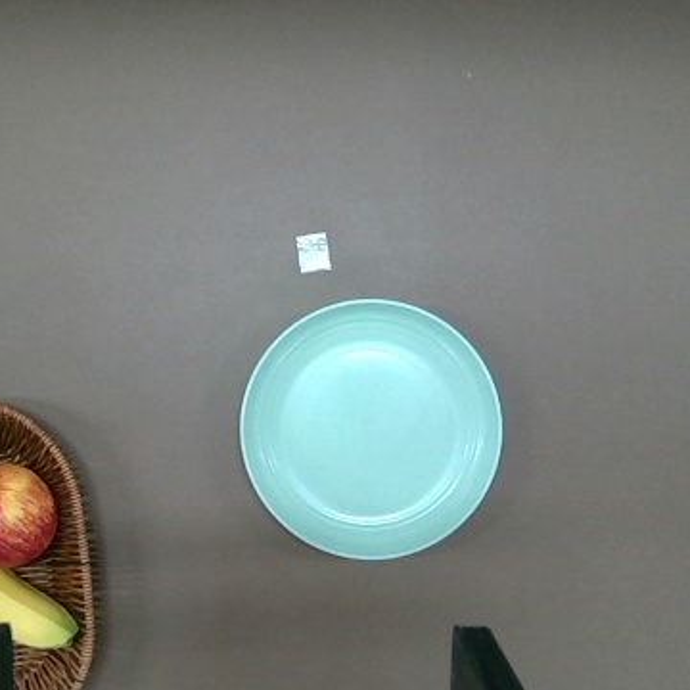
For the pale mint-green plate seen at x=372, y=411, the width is 197mm.
